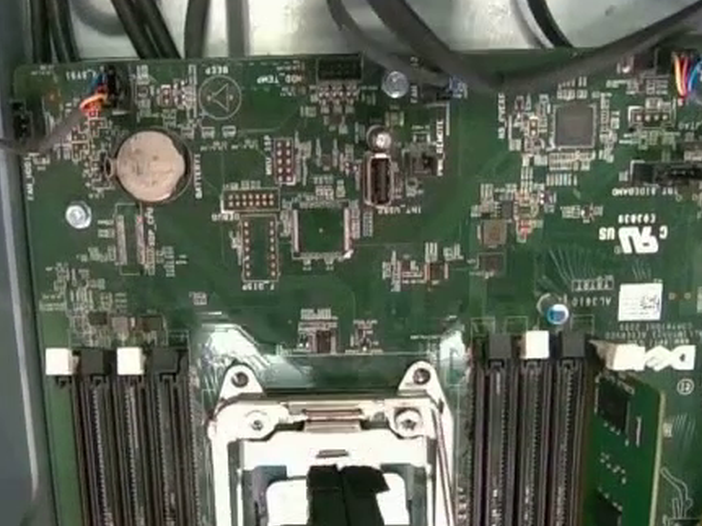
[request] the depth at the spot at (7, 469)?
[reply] About 17.9 cm from the camera.
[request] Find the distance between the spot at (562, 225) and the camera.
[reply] Roughly 19.6 cm from the viewpoint.
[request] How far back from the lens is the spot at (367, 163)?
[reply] It's roughly 17.7 cm from the lens.
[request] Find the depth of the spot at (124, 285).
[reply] Roughly 19.2 cm from the viewpoint.
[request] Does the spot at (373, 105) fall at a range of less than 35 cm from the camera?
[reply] Yes.
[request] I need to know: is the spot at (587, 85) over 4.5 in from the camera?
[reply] Yes.
